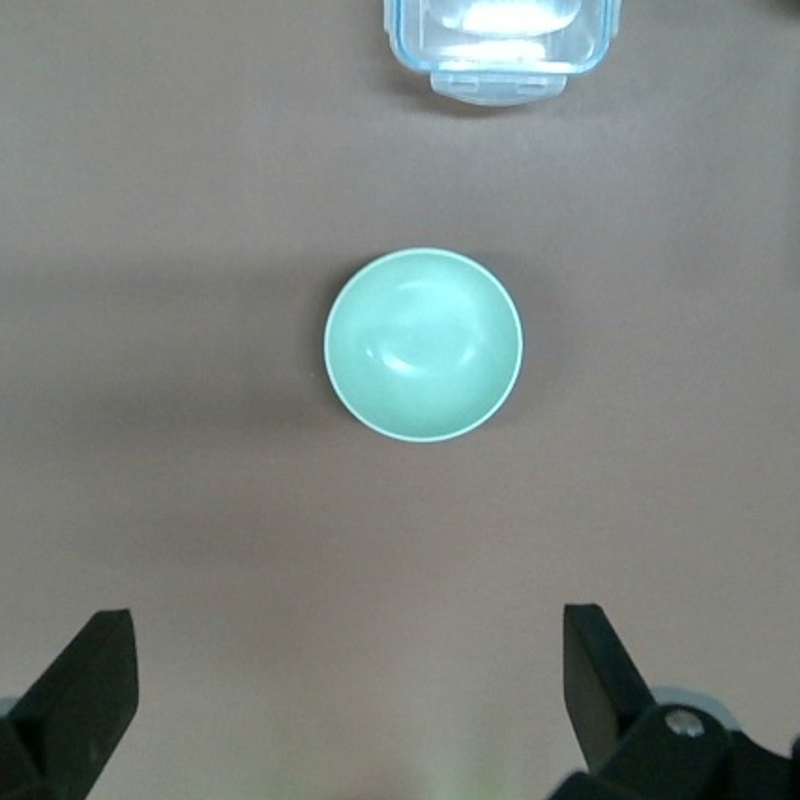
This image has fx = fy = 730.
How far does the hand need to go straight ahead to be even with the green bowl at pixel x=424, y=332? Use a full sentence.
The remaining forward travel before the fingers are even with the green bowl at pixel x=424, y=332 is 37.4 cm.
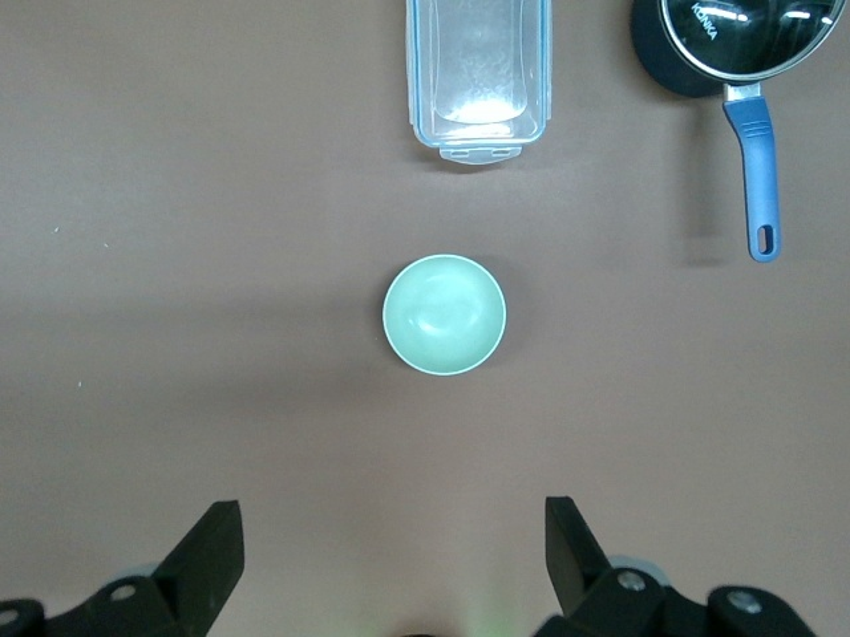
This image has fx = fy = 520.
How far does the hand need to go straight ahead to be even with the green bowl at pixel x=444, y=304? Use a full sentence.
The remaining forward travel before the fingers are even with the green bowl at pixel x=444, y=304 is 44.7 cm.
